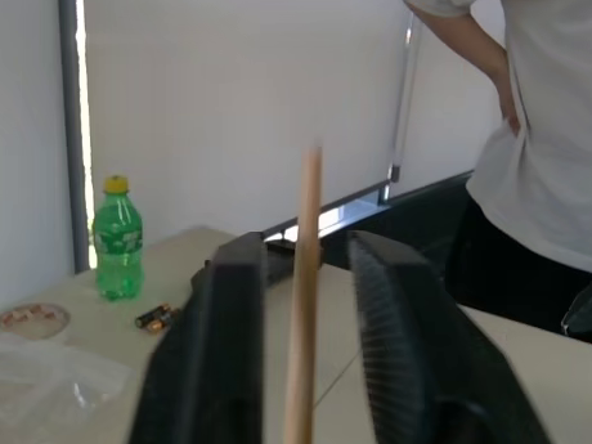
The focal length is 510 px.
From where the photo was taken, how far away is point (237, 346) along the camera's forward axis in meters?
0.068

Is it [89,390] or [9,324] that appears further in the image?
[9,324]

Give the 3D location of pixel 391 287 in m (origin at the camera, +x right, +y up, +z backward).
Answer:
(0.014, -0.010, -0.077)

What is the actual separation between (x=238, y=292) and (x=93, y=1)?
3.181 ft

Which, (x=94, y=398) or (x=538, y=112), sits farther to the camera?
(x=538, y=112)

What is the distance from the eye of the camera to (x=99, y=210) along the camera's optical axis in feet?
2.097

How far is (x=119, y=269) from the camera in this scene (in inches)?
25.32

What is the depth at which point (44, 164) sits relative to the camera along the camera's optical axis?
0.885 metres

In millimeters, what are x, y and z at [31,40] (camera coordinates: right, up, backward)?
(-432, 298, -793)

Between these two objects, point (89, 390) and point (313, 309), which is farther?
point (89, 390)

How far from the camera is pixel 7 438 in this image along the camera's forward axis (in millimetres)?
377

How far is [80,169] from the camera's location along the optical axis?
3.115 feet

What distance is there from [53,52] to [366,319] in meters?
0.914

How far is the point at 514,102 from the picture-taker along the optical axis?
93.4 cm

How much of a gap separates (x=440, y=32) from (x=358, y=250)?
0.995 m

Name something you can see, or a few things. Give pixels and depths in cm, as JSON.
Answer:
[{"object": "person", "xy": [569, 107], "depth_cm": 86.3}]

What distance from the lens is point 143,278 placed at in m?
0.716

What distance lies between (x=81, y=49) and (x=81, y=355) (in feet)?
2.140
